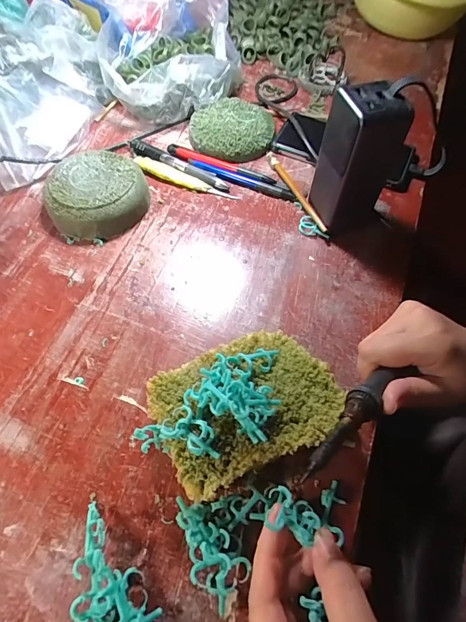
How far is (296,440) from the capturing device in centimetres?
25.0

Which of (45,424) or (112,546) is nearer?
(112,546)

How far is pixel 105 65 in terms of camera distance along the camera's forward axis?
1.426 feet

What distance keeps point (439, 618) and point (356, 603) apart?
0.152 metres

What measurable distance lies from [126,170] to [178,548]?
0.349m

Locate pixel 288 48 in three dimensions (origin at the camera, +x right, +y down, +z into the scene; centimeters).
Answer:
(8.4, -39.9, 56.3)

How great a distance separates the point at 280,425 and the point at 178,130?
41.0 centimetres

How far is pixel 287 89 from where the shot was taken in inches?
21.13

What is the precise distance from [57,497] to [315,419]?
0.631 ft

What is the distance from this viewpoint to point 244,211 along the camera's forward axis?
0.414 metres

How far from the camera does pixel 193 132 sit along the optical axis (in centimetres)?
45.9

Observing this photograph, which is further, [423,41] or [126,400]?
[423,41]

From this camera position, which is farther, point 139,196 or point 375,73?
point 375,73

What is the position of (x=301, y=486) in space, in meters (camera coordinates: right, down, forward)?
(0.050, 0.128, 0.269)

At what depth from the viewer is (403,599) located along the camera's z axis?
282 millimetres

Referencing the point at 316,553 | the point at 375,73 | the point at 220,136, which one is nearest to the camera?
the point at 316,553

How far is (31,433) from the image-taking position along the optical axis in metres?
0.288

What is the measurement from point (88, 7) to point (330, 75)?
353 mm

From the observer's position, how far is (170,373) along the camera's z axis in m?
0.282

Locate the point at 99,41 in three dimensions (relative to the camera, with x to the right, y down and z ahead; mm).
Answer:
(-167, -337, 463)

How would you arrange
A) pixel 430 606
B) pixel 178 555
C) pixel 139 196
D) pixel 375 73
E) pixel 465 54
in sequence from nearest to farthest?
pixel 178 555 → pixel 430 606 → pixel 139 196 → pixel 375 73 → pixel 465 54

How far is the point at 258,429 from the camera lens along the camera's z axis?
245 millimetres

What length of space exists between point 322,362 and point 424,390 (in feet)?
0.239
